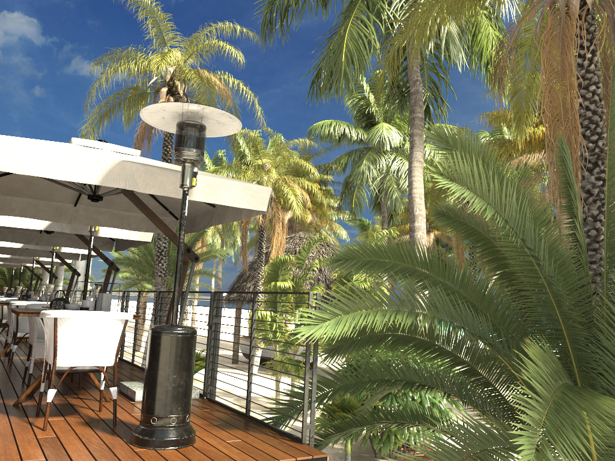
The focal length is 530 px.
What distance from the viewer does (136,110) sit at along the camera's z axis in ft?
70.2

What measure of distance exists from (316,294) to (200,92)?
570 inches

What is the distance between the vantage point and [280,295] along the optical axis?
1303 cm

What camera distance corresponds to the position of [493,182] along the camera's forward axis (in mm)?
4639

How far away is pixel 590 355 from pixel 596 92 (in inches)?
162

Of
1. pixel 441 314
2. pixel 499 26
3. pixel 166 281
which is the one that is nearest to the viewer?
pixel 441 314

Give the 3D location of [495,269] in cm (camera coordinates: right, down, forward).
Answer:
(184, 49, 522)

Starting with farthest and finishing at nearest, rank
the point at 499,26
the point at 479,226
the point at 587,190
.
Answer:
1. the point at 499,26
2. the point at 587,190
3. the point at 479,226

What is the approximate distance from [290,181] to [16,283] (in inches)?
743

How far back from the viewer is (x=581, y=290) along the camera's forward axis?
435 cm

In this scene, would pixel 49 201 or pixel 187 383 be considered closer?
pixel 187 383

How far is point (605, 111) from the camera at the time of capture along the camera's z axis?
6.64 metres

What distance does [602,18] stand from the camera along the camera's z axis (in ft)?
24.0

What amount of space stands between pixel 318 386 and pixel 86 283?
11.3ft

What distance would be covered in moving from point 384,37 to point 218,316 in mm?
11496

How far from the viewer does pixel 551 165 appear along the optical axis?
56.3 ft

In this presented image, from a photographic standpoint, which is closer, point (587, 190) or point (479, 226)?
point (479, 226)

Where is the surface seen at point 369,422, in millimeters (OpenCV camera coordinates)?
(544, 1785, 4705)

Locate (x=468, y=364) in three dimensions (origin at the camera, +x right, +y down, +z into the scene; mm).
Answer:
(1474, 1319, 4885)

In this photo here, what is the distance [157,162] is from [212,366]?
1.97 m

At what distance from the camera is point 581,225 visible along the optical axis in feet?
15.8

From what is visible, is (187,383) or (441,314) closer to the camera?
(187,383)

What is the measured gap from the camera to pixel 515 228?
3762mm
